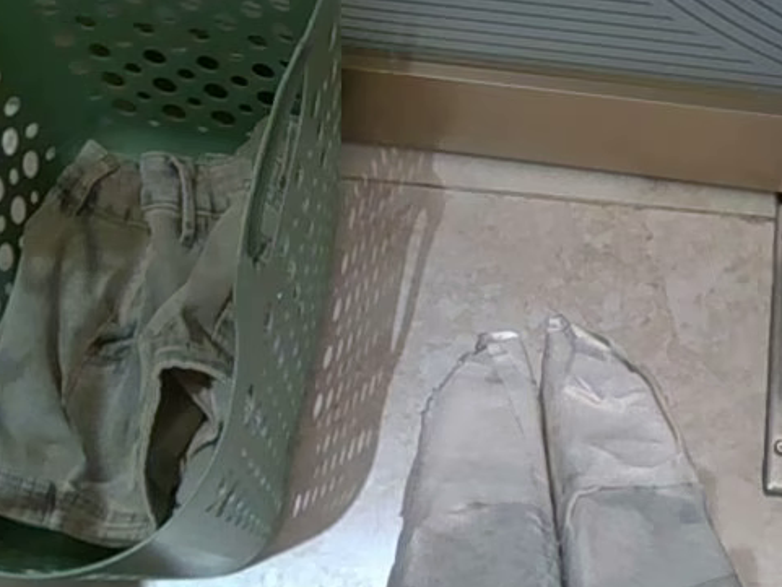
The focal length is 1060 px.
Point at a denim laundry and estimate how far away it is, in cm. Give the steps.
Location: (95, 410)
Endpoints: (55, 529), (179, 157)
Apparent size = √((179 − 55)² + (529 − 157)²) = 392 px
Physical size ≈ 26.5 cm
Depth = focal length × physical size / apparent size = 1060 × 26.5 / 392 = 71.7 cm
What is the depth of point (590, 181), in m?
0.810
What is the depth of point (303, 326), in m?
0.653
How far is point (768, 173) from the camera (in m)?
0.772
